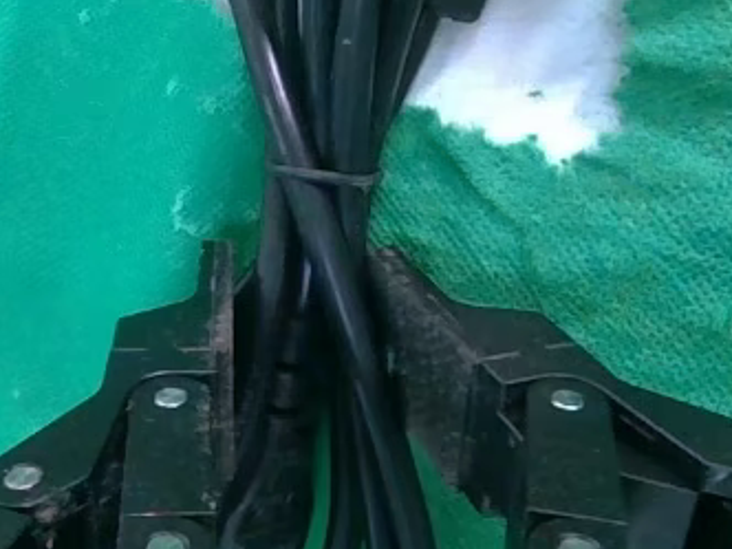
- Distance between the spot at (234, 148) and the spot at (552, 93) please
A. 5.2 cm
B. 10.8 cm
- A.
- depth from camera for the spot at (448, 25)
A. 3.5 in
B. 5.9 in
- B.
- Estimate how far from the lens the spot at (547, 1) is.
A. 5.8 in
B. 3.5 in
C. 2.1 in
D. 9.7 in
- A.
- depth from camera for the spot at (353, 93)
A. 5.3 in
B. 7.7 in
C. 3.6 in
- A.
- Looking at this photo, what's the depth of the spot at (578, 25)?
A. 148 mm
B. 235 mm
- A.
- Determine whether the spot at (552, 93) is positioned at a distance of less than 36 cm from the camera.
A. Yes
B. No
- A.
